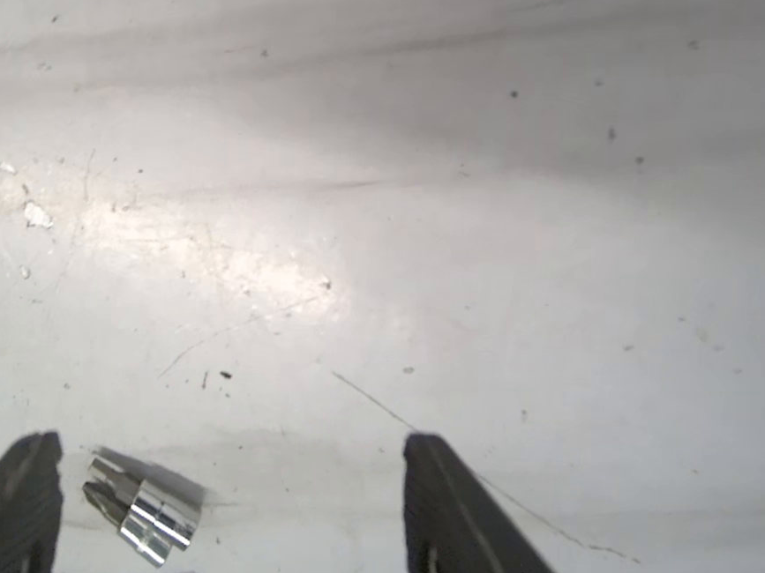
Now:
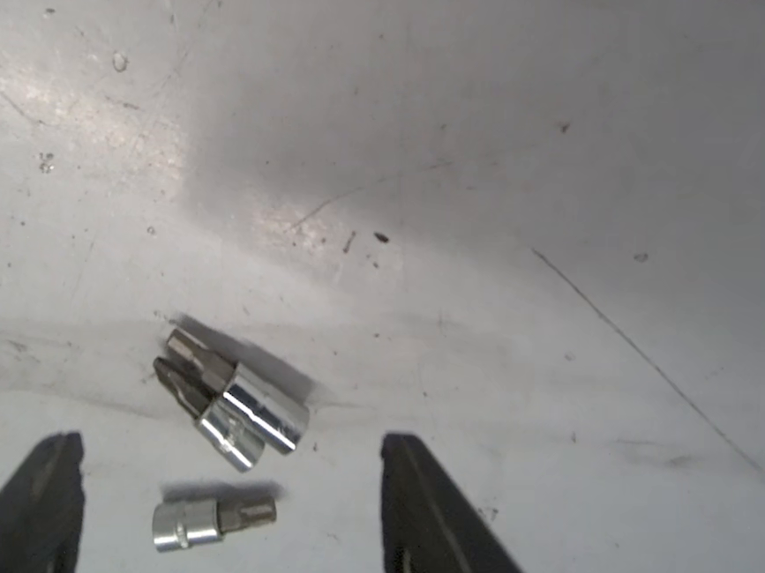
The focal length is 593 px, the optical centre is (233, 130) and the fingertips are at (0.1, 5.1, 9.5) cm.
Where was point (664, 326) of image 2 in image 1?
[442, 419]
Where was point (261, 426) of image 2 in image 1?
[161, 528]
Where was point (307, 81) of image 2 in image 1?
[150, 272]
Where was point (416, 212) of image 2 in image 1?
[245, 354]
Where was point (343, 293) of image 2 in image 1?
[210, 418]
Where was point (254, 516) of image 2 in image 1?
out of view
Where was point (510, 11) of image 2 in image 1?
[271, 213]
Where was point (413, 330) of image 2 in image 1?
[265, 441]
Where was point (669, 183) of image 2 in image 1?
[411, 316]
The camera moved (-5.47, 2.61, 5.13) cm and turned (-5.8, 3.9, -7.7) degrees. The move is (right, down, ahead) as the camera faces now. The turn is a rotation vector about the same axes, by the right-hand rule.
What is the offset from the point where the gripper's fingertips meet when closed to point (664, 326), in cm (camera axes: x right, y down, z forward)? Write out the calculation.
In image 1: (442, 419)
Lens distortion: small
Without the rotation = (442, 419) rotated by (5.8, -3.9, 7.7) degrees = (356, 364)
Shift in x = 356 - 664 = -308 px
Pixels from centre = 356 - 233 = 123 px
Depth = (focal length * move right - pixels from centre * move ahead) / shift = (593 * (-5.47) - 123 * 5.13) / (-308) = (-3243.71 - 630.99) / (-308) = -3874.7 / (-308) = 12.6 cm
Right of the camera ~ 9.2 cm
Down from the camera ~ 3.9 cm
From the fingertips = (right, down, depth) - fingertips = (9.2, 3.9, 12.6) - (0.1, 5.1, 9.5) = (9.1, -1.2, 3.1) cm
If I closed now, would that point be between the fingertips? no
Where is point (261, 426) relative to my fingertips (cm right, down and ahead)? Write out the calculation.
In image 1: (161, 528)
Lens distortion: small
Without the rotation = (161, 528) rotated by (5.8, -3.9, 7.7) degrees = (79, 436)
Shift in x = 79 - 261 = -182 px
Pixels from centre = 79 - 233 = -154 px
Depth = (focal length * move right - pixels from centre * move ahead) / shift = (593 * (-5.47) - (-154) * 5.13) / (-182) = (-3243.71 - (-790.02)) / (-182) = -2453.69 / (-182) = 13.5 cm
Right of the camera ~ 0.6 cm
Down from the camera ~ 6.3 cm
From the fingertips = (right, down, depth) - fingertips = (0.6, 6.3, 13.5) - (0.1, 5.1, 9.5) = (0.5, 1.2, 4.0) cm
If I closed now, would that point be between the fingertips? no
